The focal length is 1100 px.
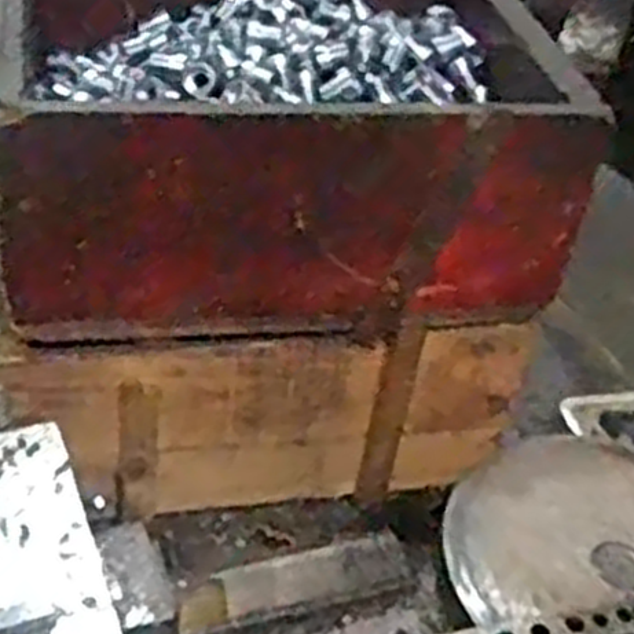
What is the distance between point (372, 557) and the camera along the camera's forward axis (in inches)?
24.34

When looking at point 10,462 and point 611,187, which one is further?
point 611,187

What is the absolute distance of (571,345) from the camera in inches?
38.37

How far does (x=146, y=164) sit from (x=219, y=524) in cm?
29.1

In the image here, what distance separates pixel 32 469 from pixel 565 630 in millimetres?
275

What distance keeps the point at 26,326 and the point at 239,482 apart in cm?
20.7

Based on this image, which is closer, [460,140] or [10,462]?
[10,462]

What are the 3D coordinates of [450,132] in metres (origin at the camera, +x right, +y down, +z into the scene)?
(0.074, -0.103, 0.619)

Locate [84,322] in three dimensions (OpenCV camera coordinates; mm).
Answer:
(-139, 3, 649)

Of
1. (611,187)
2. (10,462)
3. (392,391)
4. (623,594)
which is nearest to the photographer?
(10,462)

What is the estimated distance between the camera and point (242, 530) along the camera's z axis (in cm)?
77.7

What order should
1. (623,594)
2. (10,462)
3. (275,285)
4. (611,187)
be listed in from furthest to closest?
(611,187) → (275,285) → (623,594) → (10,462)

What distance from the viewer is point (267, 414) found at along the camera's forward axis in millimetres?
737

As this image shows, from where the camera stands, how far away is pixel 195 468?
29.70 inches

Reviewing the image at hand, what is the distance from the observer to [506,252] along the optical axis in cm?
68.2

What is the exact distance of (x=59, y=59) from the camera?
758mm

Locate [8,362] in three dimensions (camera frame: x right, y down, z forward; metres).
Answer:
(-0.187, 0.028, 0.658)

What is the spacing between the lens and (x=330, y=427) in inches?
29.93

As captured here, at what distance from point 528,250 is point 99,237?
262 millimetres

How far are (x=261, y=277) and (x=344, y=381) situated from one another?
0.365ft

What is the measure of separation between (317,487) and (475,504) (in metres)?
0.194

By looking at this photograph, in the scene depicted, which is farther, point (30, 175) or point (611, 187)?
point (611, 187)

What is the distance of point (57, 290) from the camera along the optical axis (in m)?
0.628
